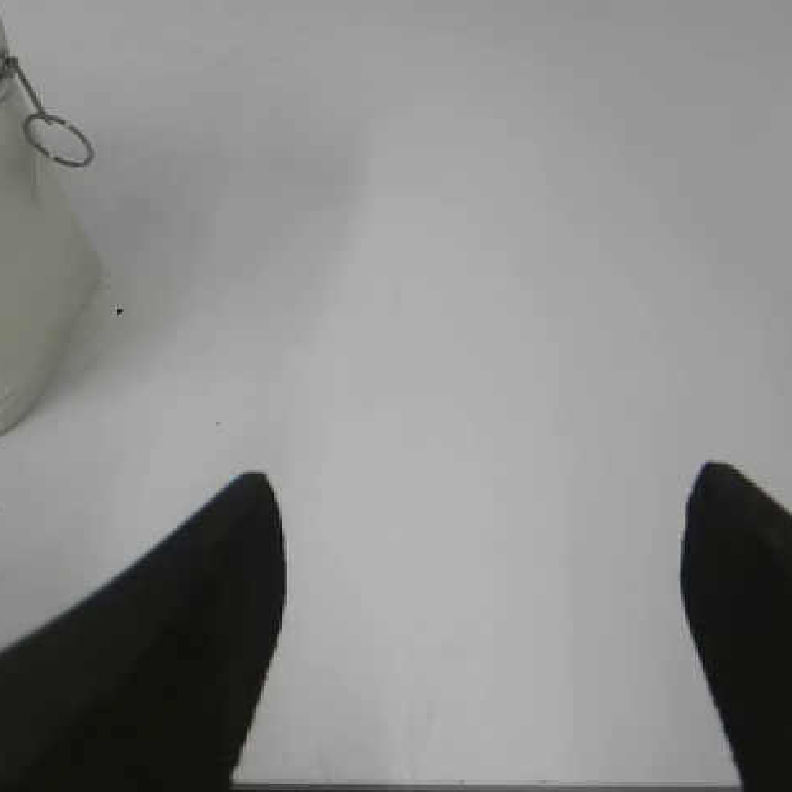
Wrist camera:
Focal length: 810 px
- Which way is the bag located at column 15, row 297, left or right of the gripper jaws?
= left
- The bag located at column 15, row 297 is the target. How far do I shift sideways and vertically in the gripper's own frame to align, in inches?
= 7.5 to the left; 1.6 down
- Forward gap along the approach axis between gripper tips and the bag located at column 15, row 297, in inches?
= 8.8
